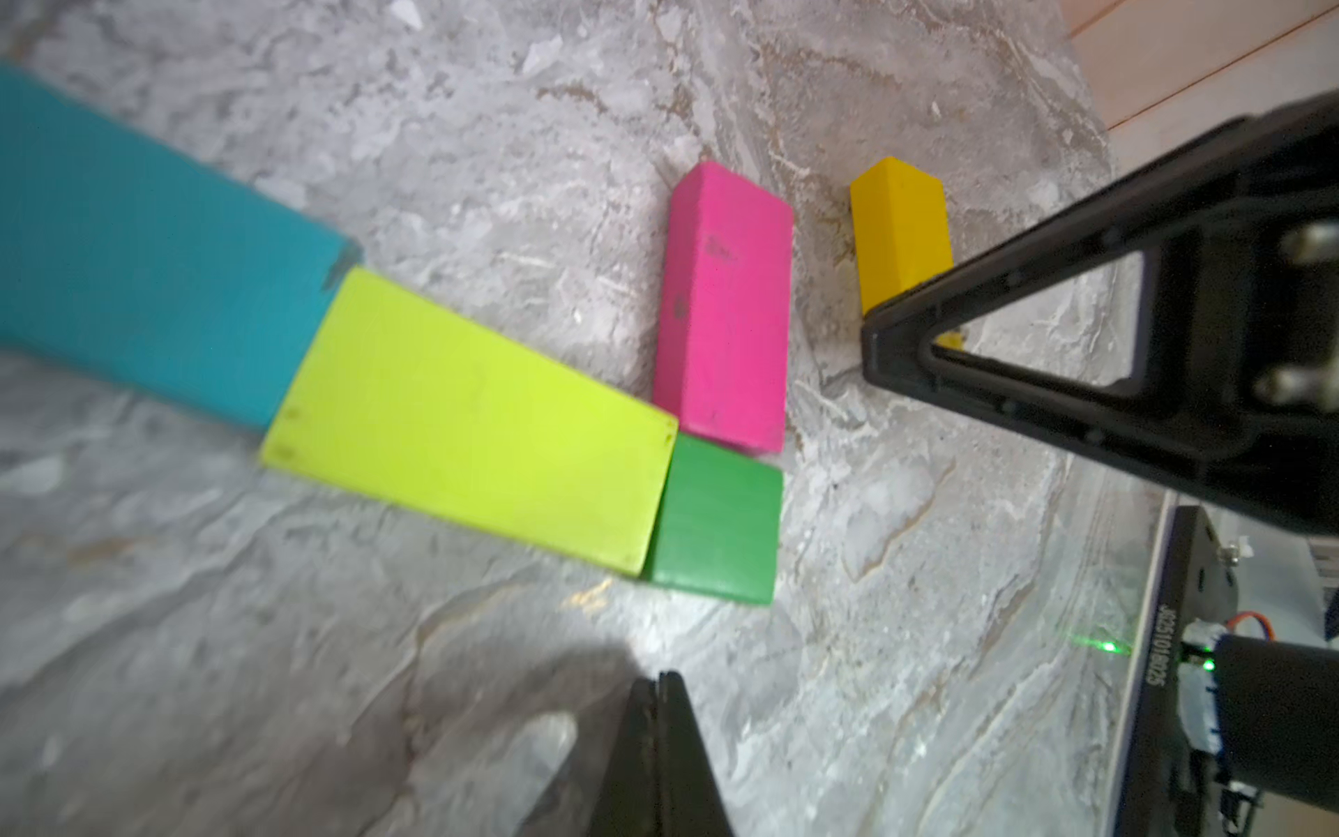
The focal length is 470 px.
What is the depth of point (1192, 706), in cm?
21.1
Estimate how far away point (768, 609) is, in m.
0.12
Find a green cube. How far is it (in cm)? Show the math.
Pixel: (717, 520)
Edges: (702, 595), (743, 455)
Apparent span = √((743 - 702)² + (595 - 455)²) = 146 px
True span ≈ 2.8 cm
Depth = focal length × true span / apparent span = 470 × 2.8 / 146 = 9.0 cm
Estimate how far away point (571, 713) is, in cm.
9.0
